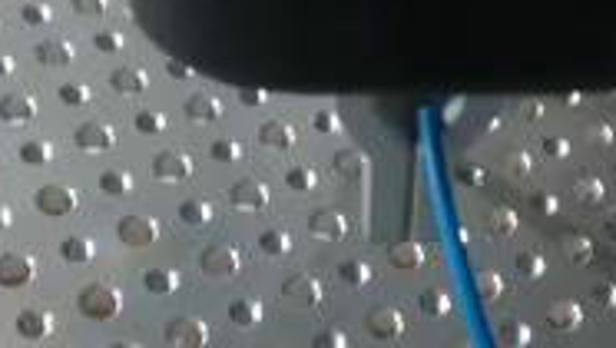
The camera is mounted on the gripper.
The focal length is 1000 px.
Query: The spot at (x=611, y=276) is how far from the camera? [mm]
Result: That's 247 mm.
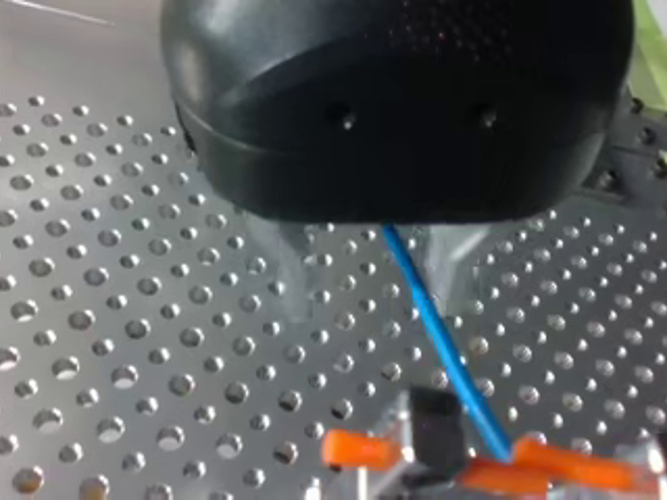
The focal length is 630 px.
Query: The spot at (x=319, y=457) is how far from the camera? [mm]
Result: That's 224 mm.
